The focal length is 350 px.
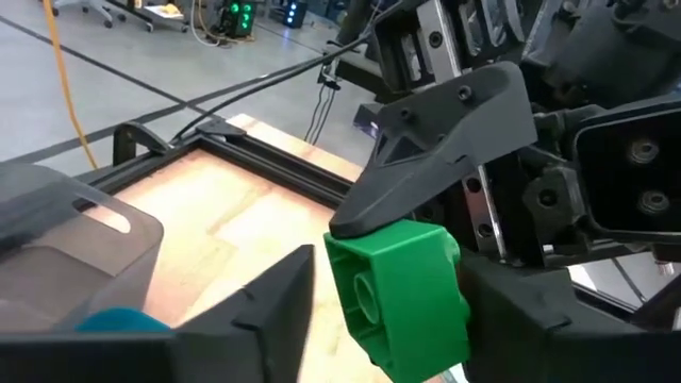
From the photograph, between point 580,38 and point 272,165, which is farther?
point 272,165

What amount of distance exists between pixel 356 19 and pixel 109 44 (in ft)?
9.828

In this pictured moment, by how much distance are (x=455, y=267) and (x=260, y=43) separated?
16.361 feet

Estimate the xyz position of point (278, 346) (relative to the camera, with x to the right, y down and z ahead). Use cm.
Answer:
(-1.3, 3.1, 6.9)

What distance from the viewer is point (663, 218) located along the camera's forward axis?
0.394ft

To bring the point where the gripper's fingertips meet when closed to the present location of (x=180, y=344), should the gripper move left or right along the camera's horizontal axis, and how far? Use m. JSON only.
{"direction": "left", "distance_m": 0.027}

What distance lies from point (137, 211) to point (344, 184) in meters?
0.326

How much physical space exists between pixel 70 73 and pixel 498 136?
2977mm

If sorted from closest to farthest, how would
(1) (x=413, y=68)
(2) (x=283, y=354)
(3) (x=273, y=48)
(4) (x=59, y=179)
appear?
(2) (x=283, y=354), (1) (x=413, y=68), (4) (x=59, y=179), (3) (x=273, y=48)

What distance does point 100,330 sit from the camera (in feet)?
0.705

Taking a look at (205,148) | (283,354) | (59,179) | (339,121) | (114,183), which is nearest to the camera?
(283,354)

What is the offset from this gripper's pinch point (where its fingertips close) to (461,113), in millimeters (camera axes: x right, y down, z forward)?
(34, -50, 20)

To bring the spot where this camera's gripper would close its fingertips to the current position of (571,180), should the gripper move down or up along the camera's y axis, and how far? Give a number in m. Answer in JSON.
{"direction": "up", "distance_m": 0.025}

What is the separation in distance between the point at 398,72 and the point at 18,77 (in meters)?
2.825

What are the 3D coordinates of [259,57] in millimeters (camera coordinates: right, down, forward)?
(-984, -1601, 4014)

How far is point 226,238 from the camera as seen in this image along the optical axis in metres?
0.399

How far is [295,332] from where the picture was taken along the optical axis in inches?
3.23

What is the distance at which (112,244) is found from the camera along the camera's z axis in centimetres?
29.4

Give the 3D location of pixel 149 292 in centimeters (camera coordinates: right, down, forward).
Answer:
(-17.7, 8.9, 31.3)

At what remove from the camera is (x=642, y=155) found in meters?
0.119

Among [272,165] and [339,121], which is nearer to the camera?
[272,165]

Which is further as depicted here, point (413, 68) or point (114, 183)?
point (114, 183)

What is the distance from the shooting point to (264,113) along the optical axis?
2.808 meters

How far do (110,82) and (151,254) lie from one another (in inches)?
106.59

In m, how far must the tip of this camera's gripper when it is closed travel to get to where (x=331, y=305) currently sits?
0.283

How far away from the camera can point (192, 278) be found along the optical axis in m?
0.341

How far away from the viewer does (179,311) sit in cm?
30.8
